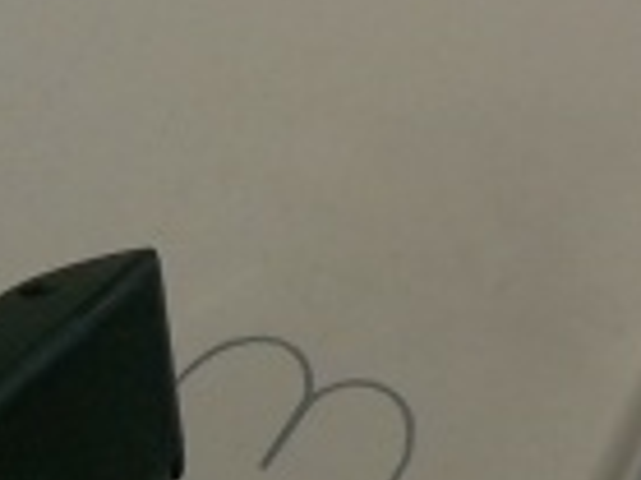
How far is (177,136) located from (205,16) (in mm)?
37

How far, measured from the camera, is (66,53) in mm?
258

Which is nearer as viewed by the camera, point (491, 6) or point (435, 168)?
point (435, 168)

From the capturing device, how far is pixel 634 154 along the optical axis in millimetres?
216

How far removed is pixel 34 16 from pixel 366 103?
8.8cm

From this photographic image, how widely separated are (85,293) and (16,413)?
15 mm

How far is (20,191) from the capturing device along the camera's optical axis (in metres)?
0.238

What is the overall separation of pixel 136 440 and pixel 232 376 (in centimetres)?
11.3

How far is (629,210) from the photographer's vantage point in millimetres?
209

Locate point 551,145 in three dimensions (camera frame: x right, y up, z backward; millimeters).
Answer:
(52, 21, -221)

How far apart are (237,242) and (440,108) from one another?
5.5 centimetres

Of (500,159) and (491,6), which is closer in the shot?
(500,159)

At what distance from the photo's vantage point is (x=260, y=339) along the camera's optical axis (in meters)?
0.207

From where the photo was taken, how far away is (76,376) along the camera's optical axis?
0.268ft

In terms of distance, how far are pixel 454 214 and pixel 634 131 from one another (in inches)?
1.83

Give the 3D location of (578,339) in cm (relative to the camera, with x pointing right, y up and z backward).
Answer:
(5.1, -2.0, -19.5)

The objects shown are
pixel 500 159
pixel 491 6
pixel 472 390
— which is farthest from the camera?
pixel 491 6

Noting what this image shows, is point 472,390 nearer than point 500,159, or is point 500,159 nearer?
point 472,390

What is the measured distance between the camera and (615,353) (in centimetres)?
19.2

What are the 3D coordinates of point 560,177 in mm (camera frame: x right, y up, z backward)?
(53, 14, -216)

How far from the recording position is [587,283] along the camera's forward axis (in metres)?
0.201

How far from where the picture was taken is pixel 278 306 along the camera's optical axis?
0.691ft

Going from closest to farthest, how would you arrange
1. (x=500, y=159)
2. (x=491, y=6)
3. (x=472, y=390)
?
(x=472, y=390)
(x=500, y=159)
(x=491, y=6)
